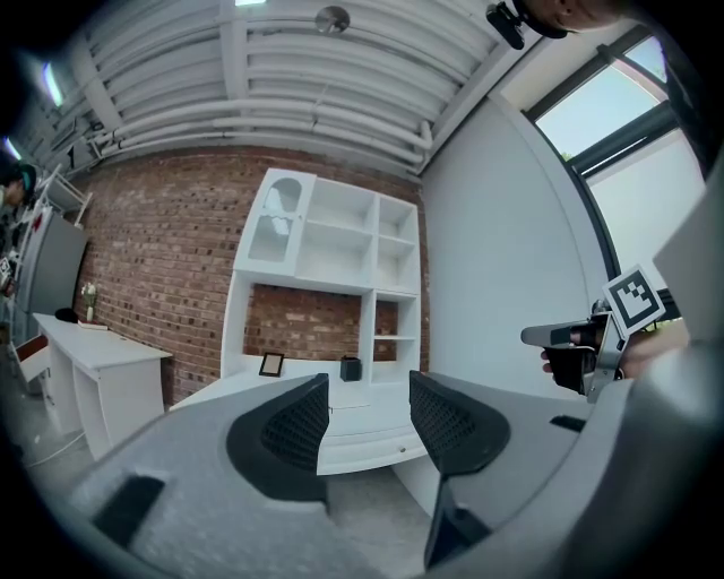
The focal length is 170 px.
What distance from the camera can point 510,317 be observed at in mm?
720

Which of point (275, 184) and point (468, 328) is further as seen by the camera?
point (468, 328)

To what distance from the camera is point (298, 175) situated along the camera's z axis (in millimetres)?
856

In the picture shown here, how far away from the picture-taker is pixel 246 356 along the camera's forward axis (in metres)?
0.800

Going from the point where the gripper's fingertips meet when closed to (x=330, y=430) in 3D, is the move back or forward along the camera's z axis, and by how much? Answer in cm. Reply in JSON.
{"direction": "forward", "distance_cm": 29.1}

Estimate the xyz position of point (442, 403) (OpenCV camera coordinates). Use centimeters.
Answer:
(3.3, 4.9, 6.2)

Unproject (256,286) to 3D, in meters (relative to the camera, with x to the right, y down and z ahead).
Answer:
(-0.690, -0.015, 0.964)

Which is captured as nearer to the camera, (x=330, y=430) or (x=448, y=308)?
(x=330, y=430)

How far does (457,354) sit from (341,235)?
3.470ft

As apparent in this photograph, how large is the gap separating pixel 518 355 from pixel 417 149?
1743 mm

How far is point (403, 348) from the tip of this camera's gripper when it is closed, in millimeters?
991

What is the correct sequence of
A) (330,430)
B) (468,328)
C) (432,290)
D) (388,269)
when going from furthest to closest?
1. (432,290)
2. (388,269)
3. (468,328)
4. (330,430)

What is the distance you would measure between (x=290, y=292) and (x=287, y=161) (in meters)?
1.157

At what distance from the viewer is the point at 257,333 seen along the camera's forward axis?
91.7cm

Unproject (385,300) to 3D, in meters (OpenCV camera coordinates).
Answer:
(0.123, 0.073, 1.107)

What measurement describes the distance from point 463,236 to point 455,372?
930 millimetres

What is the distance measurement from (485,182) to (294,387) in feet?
4.549

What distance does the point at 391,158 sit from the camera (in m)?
1.348

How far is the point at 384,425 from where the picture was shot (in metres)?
0.442

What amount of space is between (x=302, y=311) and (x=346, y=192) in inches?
31.84

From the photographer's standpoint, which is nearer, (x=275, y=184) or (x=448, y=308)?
(x=275, y=184)

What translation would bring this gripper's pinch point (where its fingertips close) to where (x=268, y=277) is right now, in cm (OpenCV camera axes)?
(-49.1, -11.0, 66.8)

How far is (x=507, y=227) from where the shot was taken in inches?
30.22

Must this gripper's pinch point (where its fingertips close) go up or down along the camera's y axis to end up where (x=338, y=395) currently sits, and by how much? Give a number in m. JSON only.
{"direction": "down", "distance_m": 0.387}

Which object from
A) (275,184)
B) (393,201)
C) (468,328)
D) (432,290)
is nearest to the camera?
(275,184)

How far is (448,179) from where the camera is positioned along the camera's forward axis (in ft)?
4.063

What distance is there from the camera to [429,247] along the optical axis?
144.0 cm
